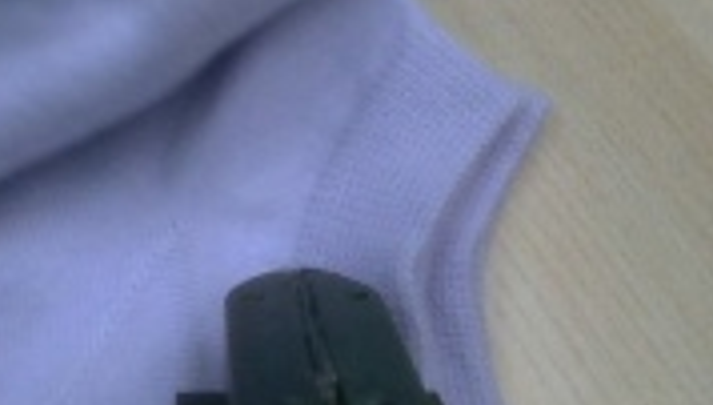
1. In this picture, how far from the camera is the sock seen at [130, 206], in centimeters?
10.5 centimeters
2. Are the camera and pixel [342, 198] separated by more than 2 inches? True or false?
true
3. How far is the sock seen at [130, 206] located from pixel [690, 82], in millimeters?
86 millimeters
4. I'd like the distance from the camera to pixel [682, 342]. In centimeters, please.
12.1 centimeters
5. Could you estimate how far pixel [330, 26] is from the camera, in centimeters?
11.8 centimeters
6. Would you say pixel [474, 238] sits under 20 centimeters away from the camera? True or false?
true
